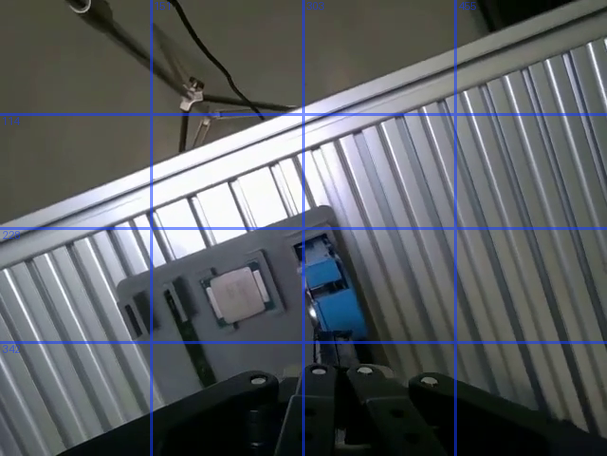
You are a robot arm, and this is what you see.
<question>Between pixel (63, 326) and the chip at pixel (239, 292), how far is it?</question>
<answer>169 mm</answer>
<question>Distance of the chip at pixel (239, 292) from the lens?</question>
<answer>319 mm</answer>
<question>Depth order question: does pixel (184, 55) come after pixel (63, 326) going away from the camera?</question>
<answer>yes</answer>
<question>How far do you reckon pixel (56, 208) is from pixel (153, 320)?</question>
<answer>132 mm</answer>
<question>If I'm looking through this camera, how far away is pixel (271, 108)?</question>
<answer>1058 mm</answer>
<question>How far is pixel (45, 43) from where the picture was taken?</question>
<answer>1094 mm</answer>
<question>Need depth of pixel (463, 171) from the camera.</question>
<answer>342 mm</answer>
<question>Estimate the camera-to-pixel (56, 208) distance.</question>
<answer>330 mm</answer>
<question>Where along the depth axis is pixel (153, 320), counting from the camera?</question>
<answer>328 mm</answer>
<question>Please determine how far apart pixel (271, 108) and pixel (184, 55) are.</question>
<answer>309 mm</answer>
